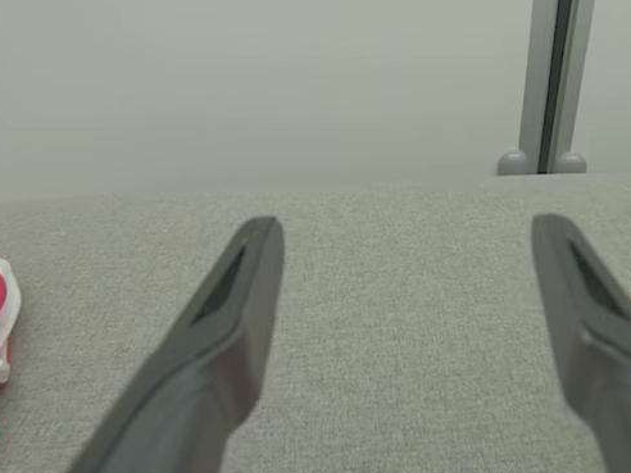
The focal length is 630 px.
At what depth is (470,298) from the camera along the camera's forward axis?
0.334m

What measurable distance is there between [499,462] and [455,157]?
1.992 feet

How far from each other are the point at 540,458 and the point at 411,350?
80 millimetres

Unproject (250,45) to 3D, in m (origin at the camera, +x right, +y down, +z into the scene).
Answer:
(-0.074, -0.227, 0.753)

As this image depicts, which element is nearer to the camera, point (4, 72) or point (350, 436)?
point (350, 436)

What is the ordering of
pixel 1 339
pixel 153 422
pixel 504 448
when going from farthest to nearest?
pixel 1 339, pixel 504 448, pixel 153 422

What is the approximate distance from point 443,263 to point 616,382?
11.72 inches

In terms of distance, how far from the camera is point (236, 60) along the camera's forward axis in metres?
0.765

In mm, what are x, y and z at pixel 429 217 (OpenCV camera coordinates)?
(78, -13, 422)

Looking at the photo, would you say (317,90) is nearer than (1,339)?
No

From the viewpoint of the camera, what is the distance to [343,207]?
0.452m

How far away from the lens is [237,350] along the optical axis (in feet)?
0.272

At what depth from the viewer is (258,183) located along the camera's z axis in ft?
2.773

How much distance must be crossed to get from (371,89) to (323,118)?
0.234ft

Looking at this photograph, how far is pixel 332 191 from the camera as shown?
1.577 ft

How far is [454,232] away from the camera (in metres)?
0.397

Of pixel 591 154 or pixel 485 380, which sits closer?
pixel 485 380

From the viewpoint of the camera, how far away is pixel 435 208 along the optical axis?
434mm

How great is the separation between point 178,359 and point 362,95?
72.4 centimetres

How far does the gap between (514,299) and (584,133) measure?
534 mm

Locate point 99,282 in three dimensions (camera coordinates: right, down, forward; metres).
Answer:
(-0.121, 0.025, 0.388)

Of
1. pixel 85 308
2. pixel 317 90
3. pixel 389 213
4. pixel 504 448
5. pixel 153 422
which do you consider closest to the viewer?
pixel 153 422

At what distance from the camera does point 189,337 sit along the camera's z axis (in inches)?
3.27
